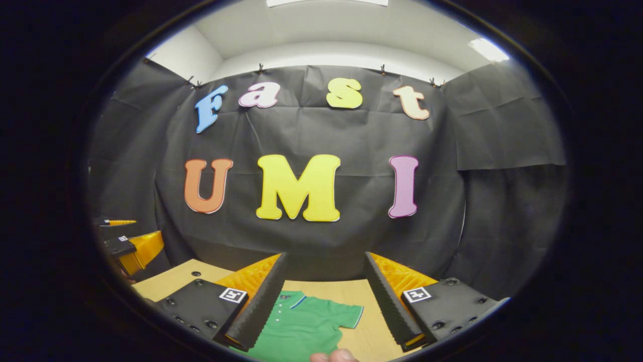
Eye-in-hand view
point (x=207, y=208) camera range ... 61.5 centimetres
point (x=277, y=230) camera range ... 62.3 centimetres
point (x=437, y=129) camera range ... 70.6 centimetres
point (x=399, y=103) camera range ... 75.2 centimetres
